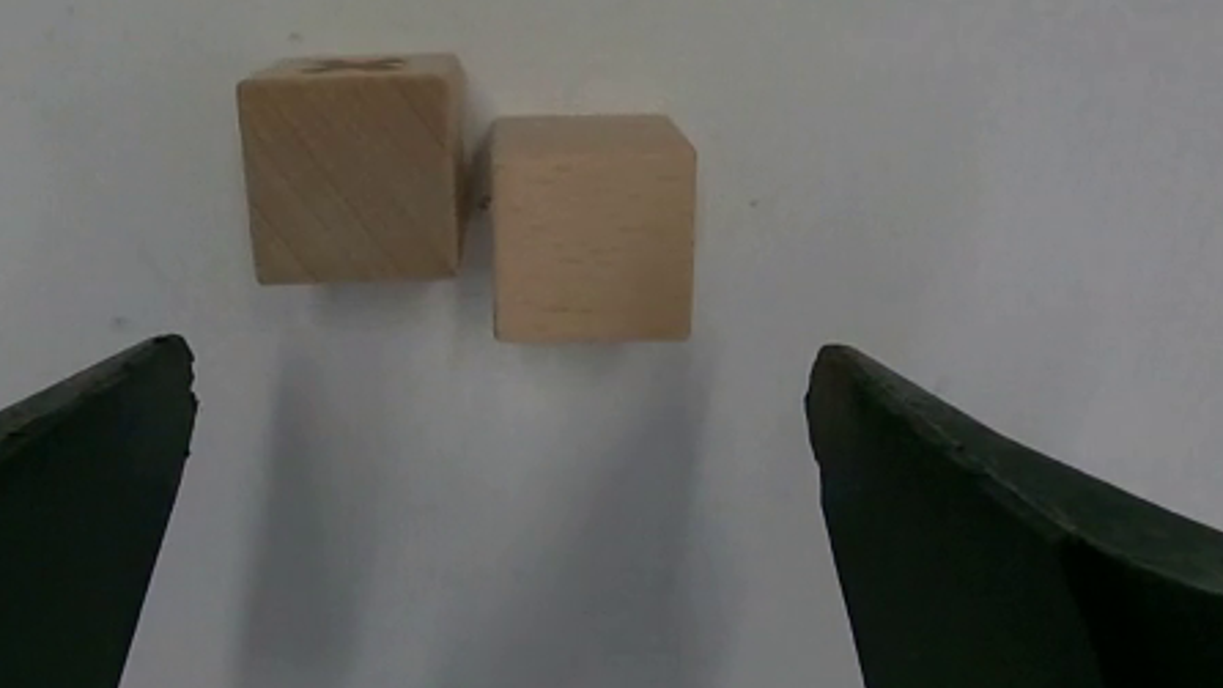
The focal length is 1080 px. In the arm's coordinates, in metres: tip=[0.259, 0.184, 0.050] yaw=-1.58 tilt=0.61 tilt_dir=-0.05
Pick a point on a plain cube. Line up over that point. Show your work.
Plain cube: pixel (596, 190)
Spot straight below the gripper: (497, 338)
Error right in the picture ≈ 0.015 m
Error up in the picture ≈ 0.022 m
Picture right, in the arm's axes = (cos(yaw), sin(yaw)) = (cos(-1.58), sin(-1.58)) = (-0.009, -1.000)
Picture up, in the arm's axes = (-sin(yaw), cos(yaw)) = (1.000, -0.009)
Move = error right × picture right + error up × picture up = 0.015 × (-0.009, -1.000) + 0.022 × (1.000, -0.009) = (0.022, -0.015) m
Target = tip + move = (0.259, 0.184) + (0.022, -0.015) = (0.281, 0.169) m
Length of the move = √(0.022² + (-0.015)²) = 0.027 m
Lined up before the move (within 0.02 m)? 0.027 ≥ 0.02, so no
